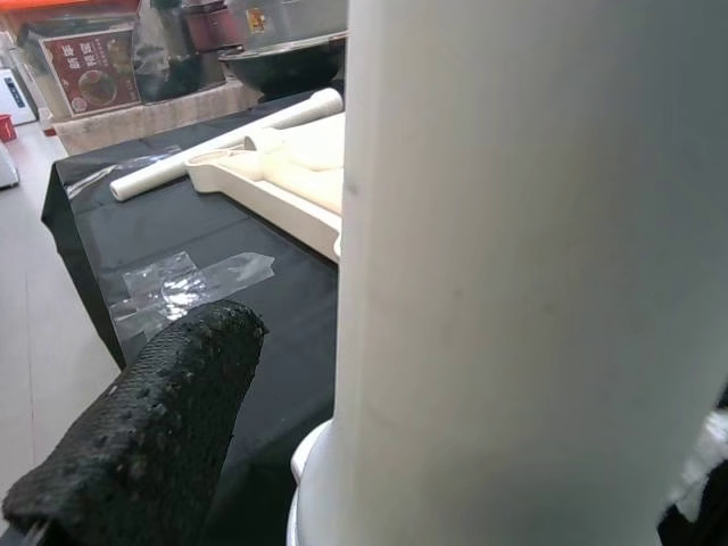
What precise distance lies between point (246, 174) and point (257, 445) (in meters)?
0.368

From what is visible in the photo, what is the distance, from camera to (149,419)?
0.062 m

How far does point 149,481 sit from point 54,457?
1.3 cm

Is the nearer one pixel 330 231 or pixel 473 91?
pixel 473 91

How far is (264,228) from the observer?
1.440ft

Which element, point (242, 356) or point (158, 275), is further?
point (158, 275)

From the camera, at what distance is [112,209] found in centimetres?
54.5

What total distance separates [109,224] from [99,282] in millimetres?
140

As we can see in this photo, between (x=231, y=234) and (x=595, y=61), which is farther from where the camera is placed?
(x=231, y=234)

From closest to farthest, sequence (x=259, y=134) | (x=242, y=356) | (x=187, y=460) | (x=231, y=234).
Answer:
(x=187, y=460), (x=242, y=356), (x=231, y=234), (x=259, y=134)

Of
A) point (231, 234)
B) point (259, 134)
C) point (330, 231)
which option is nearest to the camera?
point (330, 231)

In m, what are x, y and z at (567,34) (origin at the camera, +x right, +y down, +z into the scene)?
(0.034, -0.040, 0.077)

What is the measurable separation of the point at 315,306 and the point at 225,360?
23.2 cm

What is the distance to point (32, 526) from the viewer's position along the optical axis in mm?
64

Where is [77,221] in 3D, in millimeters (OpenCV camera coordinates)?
(-336, -57, 536)

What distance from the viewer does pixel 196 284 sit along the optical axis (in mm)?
360

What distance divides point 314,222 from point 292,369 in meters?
0.143

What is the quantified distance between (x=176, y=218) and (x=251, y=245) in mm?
132

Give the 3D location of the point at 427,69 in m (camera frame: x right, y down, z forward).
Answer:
(0.012, -0.038, 0.086)

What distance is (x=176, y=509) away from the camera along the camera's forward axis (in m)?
0.065

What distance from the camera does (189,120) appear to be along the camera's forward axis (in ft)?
4.423

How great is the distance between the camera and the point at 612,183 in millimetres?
83

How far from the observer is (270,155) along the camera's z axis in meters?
0.518
